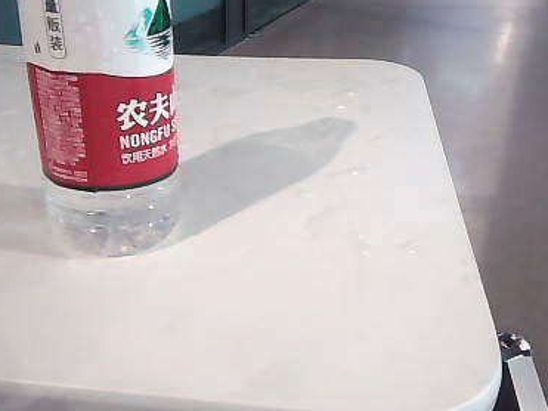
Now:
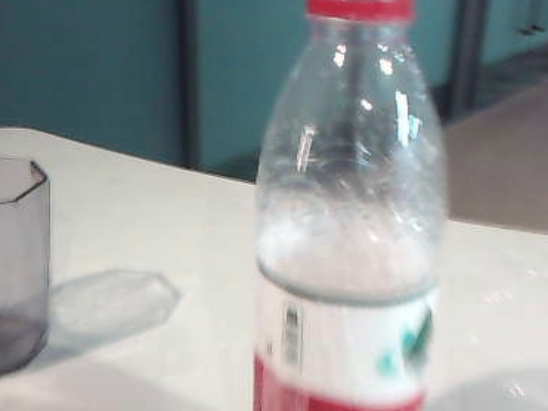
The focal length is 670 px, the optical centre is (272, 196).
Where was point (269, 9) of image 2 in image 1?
out of view
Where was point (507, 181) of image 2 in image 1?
hidden
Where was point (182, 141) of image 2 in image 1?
out of view
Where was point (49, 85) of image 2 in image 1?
out of view
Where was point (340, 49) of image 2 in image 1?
out of view
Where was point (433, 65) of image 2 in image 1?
out of view
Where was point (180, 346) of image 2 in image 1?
out of view
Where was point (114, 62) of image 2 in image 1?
out of view
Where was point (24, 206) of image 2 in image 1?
out of view
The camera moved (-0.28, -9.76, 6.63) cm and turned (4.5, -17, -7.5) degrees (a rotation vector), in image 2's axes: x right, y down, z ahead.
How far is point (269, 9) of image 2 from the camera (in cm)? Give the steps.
In image 1: out of view, so can't triangulate
Depth ≈ 232.3 cm
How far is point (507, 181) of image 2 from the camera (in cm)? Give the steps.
In image 1: hidden, so can't triangulate
Depth ≈ 291.3 cm
